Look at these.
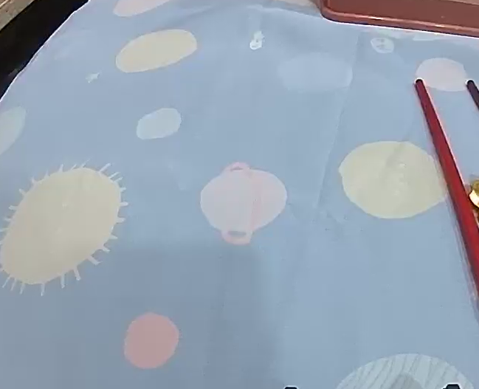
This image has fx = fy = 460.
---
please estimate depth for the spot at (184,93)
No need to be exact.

Roughly 24 centimeters from the viewpoint.

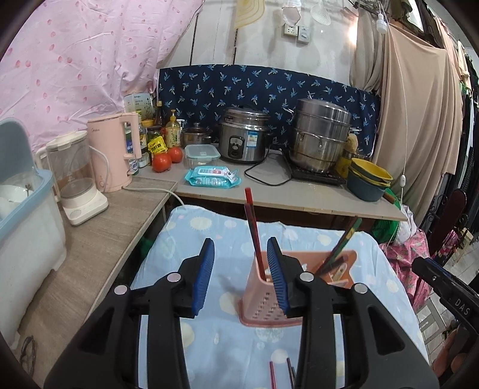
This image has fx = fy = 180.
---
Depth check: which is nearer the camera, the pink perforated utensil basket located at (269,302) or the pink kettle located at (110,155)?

The pink perforated utensil basket is closest.

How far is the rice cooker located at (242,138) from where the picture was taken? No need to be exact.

That's 80 centimeters.

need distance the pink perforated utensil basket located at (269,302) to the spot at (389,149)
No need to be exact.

roughly 121 centimeters

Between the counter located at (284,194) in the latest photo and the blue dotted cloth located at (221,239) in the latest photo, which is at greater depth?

The counter is deeper.

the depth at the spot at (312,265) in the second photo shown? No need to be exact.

Approximately 28 centimeters.

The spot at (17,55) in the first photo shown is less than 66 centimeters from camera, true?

yes

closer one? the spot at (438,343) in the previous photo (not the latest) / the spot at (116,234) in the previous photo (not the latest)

The nearer one is the spot at (438,343) in the previous photo (not the latest).

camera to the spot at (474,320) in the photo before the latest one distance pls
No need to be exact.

13 centimeters, roughly.

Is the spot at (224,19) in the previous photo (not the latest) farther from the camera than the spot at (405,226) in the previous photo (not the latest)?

yes

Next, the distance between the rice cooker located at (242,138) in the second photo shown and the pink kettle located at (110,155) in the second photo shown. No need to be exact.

approx 55 centimeters

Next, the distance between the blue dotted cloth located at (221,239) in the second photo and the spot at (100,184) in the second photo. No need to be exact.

About 43 centimeters, straight-line.

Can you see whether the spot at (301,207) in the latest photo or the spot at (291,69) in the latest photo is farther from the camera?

Probably the spot at (291,69) in the latest photo.

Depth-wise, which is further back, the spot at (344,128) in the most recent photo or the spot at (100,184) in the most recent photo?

That would be the spot at (344,128) in the most recent photo.

